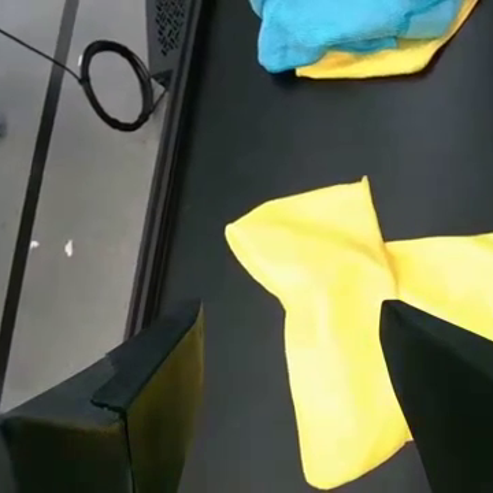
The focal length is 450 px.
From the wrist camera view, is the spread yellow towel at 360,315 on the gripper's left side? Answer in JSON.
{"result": false}
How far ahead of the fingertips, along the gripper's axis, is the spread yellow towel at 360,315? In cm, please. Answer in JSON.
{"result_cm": 22}
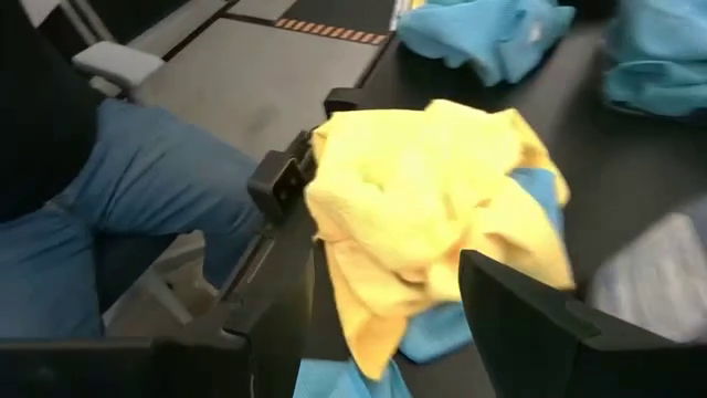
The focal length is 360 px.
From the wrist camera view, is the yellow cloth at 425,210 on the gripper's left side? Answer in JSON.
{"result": false}
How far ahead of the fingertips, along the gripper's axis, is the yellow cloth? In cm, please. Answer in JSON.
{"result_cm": 13}
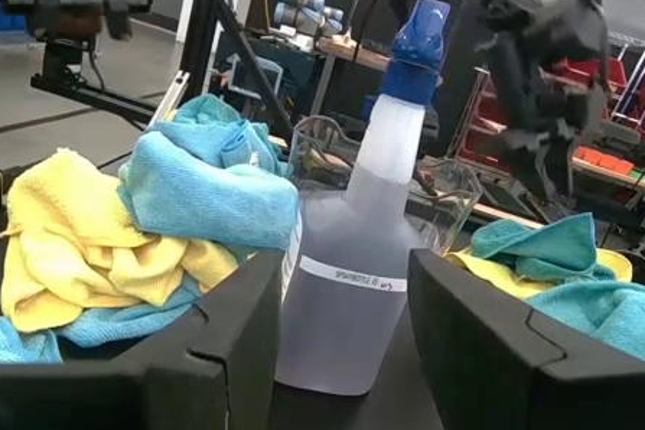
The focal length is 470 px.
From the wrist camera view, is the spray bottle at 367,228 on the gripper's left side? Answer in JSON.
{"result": false}
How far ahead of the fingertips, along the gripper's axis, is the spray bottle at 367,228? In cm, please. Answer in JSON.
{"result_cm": 17}
